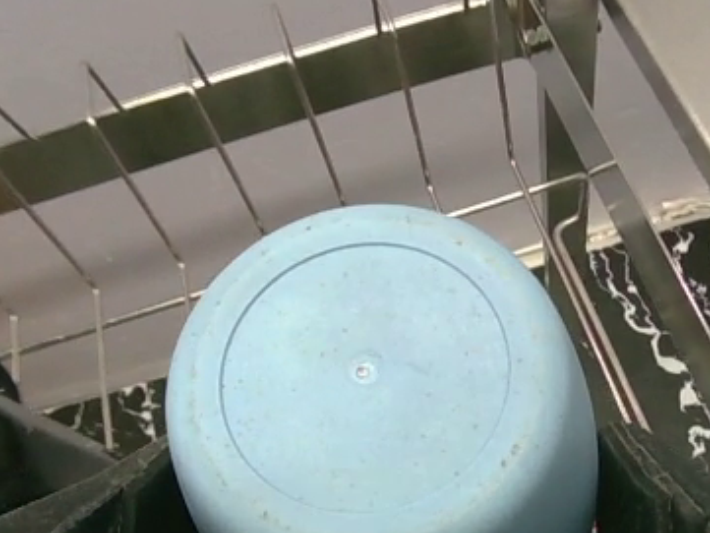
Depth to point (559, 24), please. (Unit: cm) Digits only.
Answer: 24.8
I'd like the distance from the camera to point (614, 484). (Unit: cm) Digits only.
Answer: 12.4
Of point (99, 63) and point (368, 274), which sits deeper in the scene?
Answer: point (99, 63)
